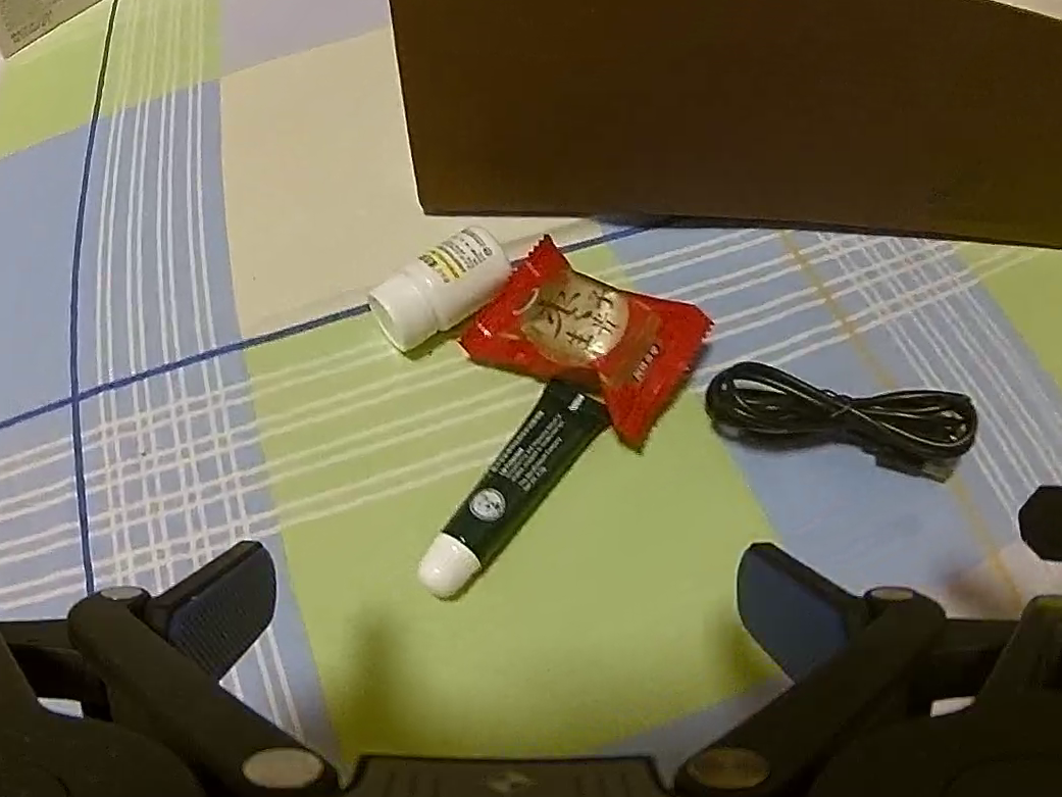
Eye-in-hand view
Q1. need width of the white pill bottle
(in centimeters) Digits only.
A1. 2.7

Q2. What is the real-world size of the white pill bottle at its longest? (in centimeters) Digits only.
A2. 4.9

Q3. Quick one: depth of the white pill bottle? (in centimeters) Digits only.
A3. 25.5

